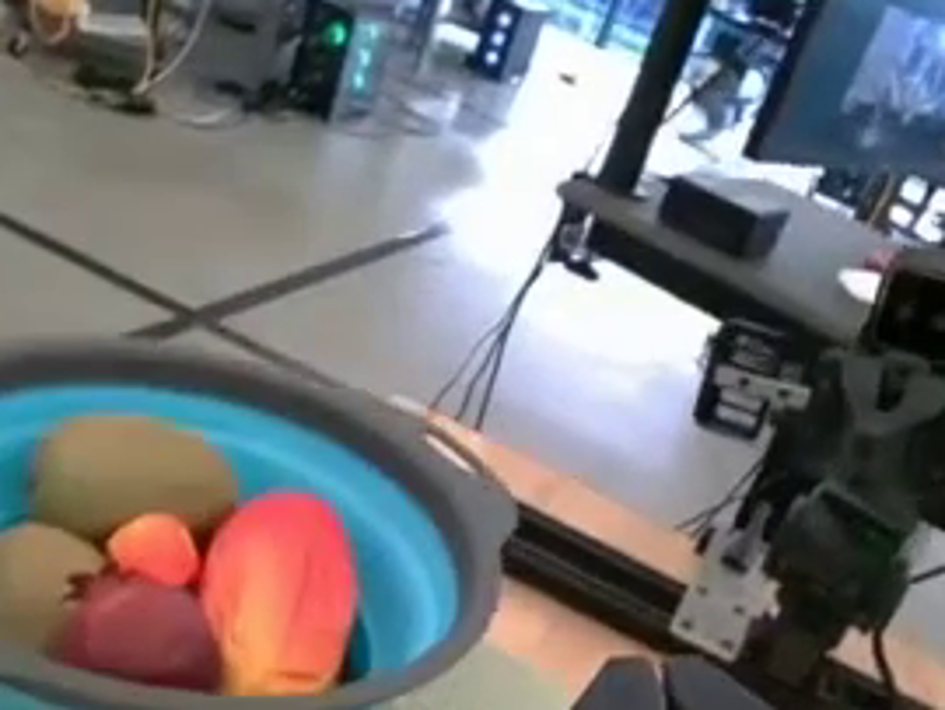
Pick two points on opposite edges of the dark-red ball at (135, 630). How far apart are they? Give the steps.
Real span ≈ 4.0 cm
Endpoints: (67, 619), (216, 644)
Apparent span = √((216 − 67)² + (644 − 619)²) = 151 px
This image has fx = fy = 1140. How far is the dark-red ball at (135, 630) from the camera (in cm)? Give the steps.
Depth = focal length × real span ÷ apparent span = 1140 × 4.0 ÷ 151 = 30.2 cm
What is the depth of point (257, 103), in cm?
468.4
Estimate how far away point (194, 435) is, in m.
0.402
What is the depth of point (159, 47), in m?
4.297
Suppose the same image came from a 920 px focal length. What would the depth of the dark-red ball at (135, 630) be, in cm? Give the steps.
Depth = focal length × real span ÷ apparent span = 920 × 4.0 ÷ 151 = 24.4 cm
